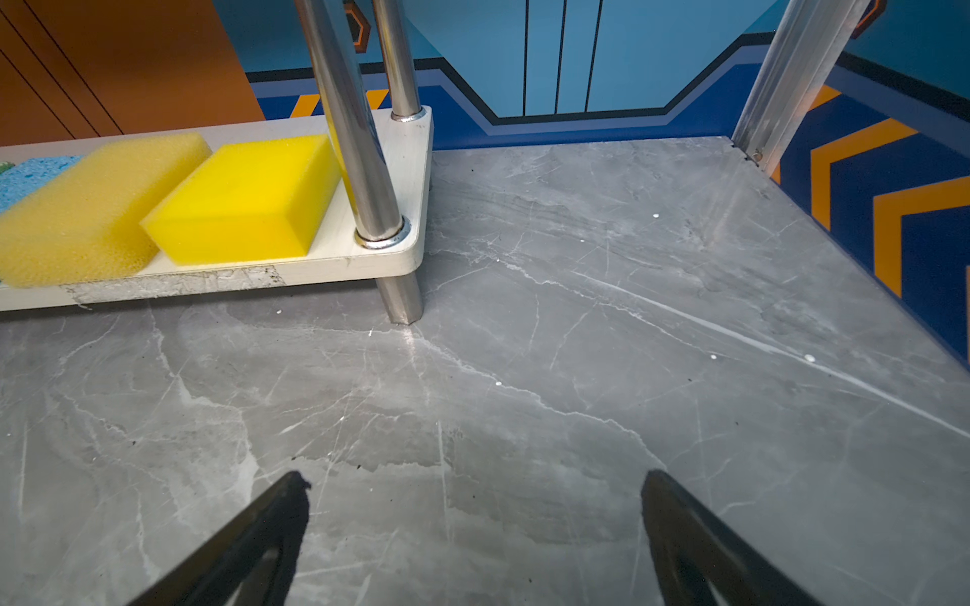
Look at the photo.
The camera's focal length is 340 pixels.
Relative to the jaws and in their own frame, the yellow foam sponge at [72, 236] is 192 mm to the left, 37 mm up and 99 mm forward.
